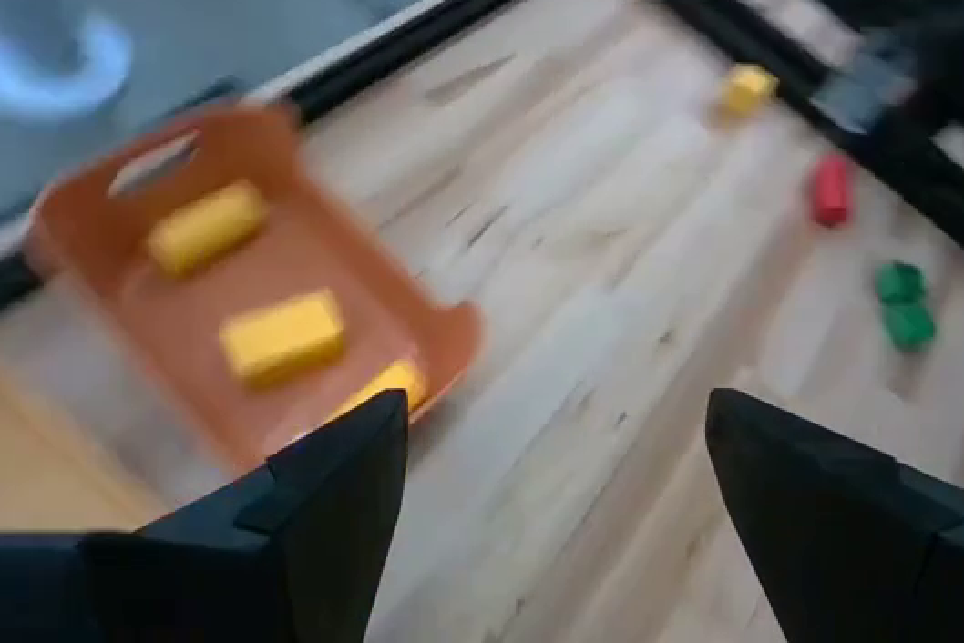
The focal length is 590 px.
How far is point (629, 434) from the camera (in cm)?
39.6
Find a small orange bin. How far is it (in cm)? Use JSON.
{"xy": [316, 252], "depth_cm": 38.1}
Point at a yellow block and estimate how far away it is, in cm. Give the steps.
Location: (217, 221)
Opposite edges: (192, 203), (221, 252)
Size in the image = √((221 − 192)² + (252 − 203)²) = 57 px
Actual size ≈ 3.2 cm
Distance = focal length × actual size / size in the image = 590 × 3.2 / 57 = 33.1 cm
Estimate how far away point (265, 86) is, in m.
0.425
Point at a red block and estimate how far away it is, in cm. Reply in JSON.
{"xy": [830, 179], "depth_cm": 52.8}
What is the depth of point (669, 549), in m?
0.369
